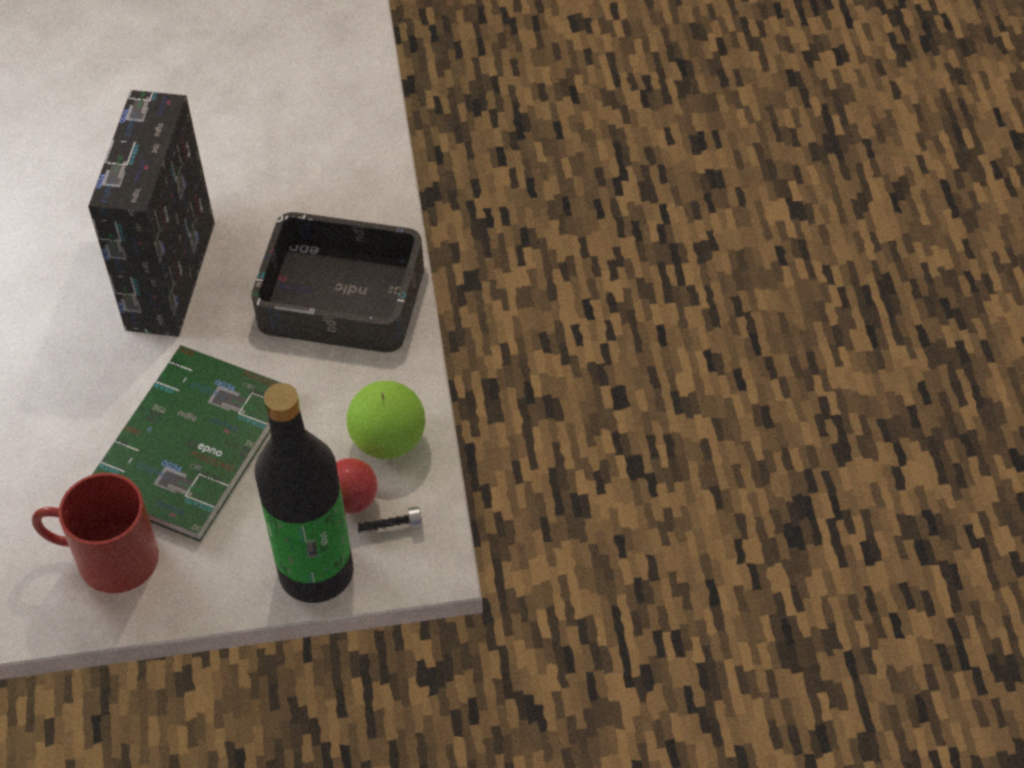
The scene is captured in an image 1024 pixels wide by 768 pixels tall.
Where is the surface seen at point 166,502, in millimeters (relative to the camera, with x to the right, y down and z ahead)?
(-351, 120, 2045)

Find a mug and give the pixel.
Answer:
(104, 519)

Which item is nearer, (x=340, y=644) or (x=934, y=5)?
(x=340, y=644)

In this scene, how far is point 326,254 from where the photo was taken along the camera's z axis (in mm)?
2246

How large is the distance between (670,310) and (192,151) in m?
1.372

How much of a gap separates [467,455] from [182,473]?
1.185 metres

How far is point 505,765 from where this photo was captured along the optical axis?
2.907m

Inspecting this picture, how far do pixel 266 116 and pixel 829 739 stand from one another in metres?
1.244

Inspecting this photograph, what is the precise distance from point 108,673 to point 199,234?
3.350ft

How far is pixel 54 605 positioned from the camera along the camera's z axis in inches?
78.64

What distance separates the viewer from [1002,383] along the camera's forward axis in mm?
3277

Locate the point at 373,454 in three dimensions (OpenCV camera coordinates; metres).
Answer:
(-0.141, 0.072, 2.055)

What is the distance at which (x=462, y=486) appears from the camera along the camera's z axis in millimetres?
2068

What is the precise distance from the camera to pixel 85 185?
2318 mm

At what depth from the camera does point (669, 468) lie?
10.486 ft

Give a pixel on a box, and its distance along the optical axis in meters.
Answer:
[153, 212], 2.041 meters

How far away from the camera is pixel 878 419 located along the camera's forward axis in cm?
324.1

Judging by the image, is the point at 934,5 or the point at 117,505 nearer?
the point at 117,505

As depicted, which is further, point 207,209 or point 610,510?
point 610,510
